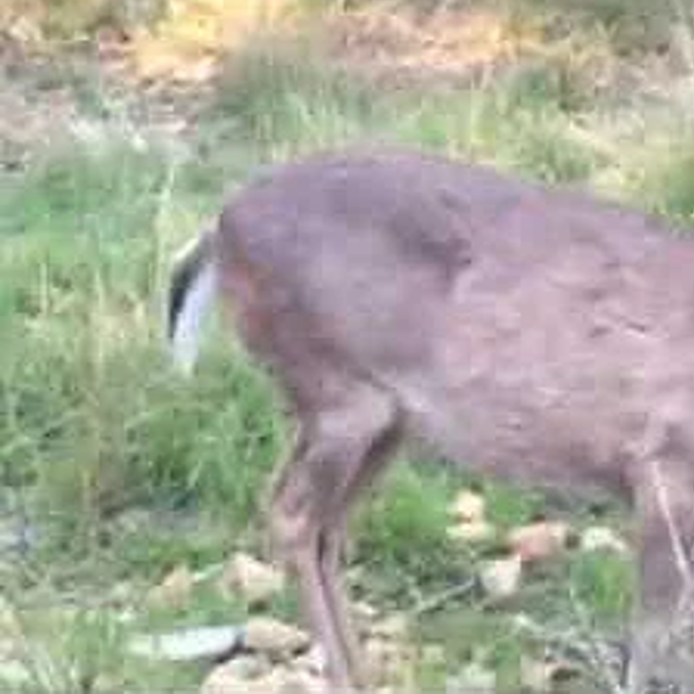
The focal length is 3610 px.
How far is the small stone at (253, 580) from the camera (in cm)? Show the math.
Edge pixels: (225, 565), (281, 589)
True size ≈ 11.4 cm
Apparent size = sqrt((281 - 225)^2 + (589 - 565)^2) = 61 px
Distance = focal length * true size / apparent size = 3610 * 11.4 / 61 = 674.7 cm
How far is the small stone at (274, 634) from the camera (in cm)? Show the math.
Edge pixels: (240, 628), (308, 645)
True size ≈ 12.6 cm
Apparent size = sqrt((308 - 240)^2 + (645 - 628)^2) = 70 px
Distance = focal length * true size / apparent size = 3610 * 12.6 / 70 = 649.8 cm
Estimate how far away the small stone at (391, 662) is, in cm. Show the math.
Edge pixels: (364, 653), (412, 653)
True size ≈ 8.4 cm
Apparent size = 412 - 364 = 48 px
Distance = focal length * true size / apparent size = 3610 * 8.4 / 48 = 631.8 cm
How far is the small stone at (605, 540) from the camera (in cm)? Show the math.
Edge pixels: (578, 542), (626, 544)
True size ≈ 9.3 cm
Apparent size = sqrt((626 - 578)^2 + (544 - 542)^2) = 48 px
Distance = focal length * true size / apparent size = 3610 * 9.3 / 48 = 699.4 cm
